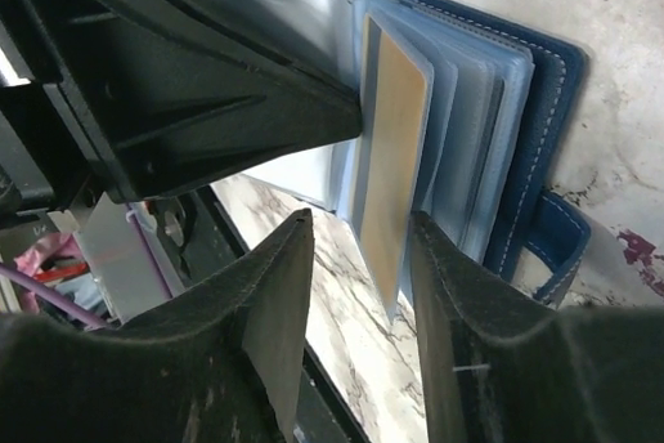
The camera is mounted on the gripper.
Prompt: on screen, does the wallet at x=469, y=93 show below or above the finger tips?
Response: Above

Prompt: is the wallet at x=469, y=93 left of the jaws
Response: No

